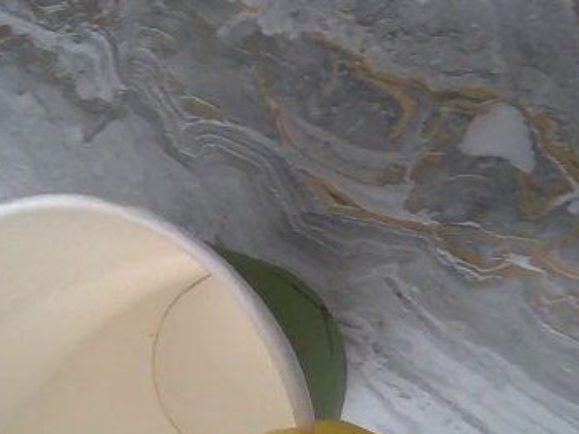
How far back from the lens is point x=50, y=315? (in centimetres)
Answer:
13.0 centimetres
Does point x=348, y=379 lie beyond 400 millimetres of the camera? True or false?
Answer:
false
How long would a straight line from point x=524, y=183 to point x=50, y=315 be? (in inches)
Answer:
5.3 inches
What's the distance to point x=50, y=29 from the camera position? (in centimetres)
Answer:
22.6 centimetres
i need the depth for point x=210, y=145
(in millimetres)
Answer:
212 millimetres
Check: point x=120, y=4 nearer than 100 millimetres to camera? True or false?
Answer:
false
